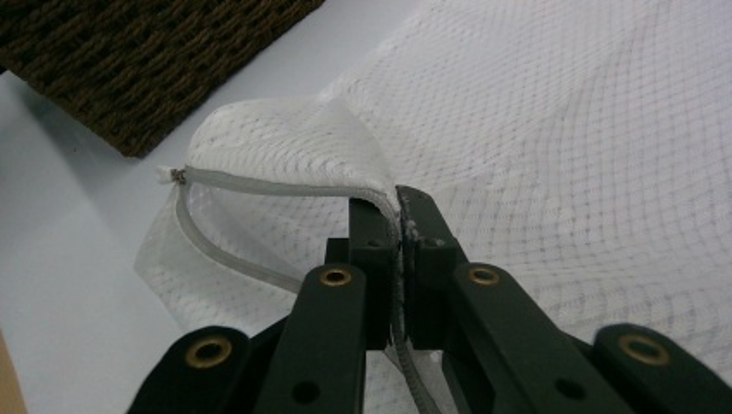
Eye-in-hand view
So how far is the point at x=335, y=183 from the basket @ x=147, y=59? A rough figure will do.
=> 21 cm
